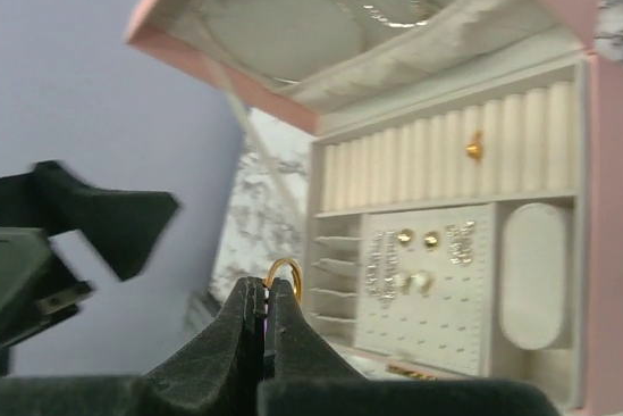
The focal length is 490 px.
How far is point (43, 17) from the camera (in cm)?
60.5
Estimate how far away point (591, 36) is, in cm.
23.0
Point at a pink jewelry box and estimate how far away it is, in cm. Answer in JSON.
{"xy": [482, 74], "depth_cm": 28.0}
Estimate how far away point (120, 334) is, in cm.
77.4
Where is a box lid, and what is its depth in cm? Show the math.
Pixel: (328, 26)
Opposite edges: (127, 41), (592, 41)
Apparent size = 592 - 127 = 465 px
Actual size ≈ 27.8 cm
Distance = focal length · actual size / apparent size = 490 · 27.8 / 465 = 29.3 cm
